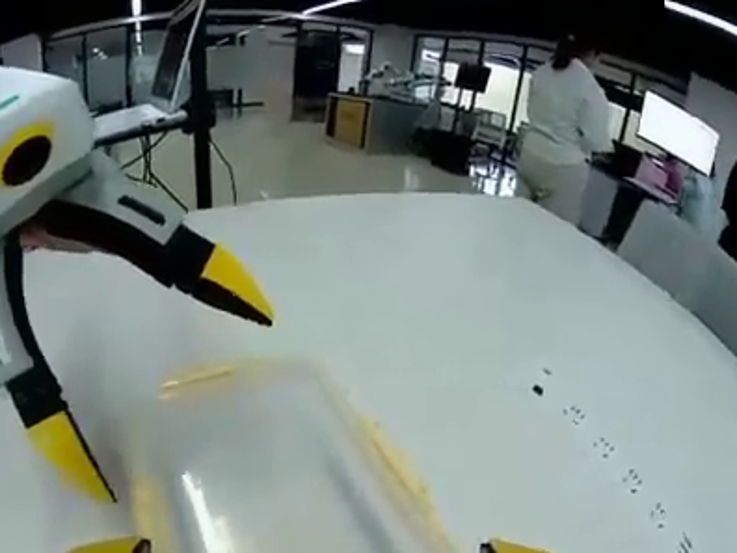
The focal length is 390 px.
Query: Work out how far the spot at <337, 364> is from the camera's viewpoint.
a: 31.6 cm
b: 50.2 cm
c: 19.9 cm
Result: a
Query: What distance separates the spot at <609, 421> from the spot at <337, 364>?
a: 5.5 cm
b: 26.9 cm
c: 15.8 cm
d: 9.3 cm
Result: b
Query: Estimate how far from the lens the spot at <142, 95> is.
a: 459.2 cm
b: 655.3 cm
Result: a
